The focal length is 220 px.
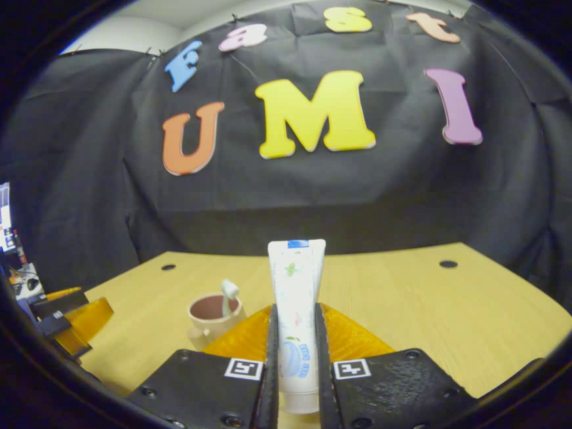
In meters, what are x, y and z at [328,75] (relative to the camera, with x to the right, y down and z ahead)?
(0.129, -0.521, 0.539)

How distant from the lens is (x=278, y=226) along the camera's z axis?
0.64m

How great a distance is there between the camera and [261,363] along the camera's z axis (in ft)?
0.21

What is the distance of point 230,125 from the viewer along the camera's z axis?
67.2 cm

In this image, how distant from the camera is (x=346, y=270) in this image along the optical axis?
0.50m

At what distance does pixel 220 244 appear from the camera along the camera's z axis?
2.304 feet

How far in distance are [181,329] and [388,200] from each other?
2.007 feet

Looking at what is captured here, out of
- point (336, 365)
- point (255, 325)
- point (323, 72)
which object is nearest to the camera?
point (336, 365)

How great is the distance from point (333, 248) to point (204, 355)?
0.58 m

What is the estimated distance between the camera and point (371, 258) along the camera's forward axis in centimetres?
55.5

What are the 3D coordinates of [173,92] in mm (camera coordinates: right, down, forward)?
(-573, -675, 751)

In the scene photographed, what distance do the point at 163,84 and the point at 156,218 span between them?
79.8 cm

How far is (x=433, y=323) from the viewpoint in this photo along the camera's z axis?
23.3 cm

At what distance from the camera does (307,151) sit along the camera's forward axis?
601 mm

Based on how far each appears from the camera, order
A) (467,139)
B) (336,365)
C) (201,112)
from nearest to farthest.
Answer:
1. (336,365)
2. (467,139)
3. (201,112)

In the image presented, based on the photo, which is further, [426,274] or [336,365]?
[426,274]

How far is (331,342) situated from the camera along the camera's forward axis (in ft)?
0.28

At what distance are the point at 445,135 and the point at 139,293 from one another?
978 millimetres

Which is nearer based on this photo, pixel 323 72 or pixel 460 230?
pixel 460 230

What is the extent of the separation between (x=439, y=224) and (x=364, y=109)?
458 millimetres

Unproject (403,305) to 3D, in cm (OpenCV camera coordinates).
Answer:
(21.4, 19.3, 31.0)

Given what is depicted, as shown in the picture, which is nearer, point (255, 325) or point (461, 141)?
point (255, 325)

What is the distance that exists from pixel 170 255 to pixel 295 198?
21.78 inches
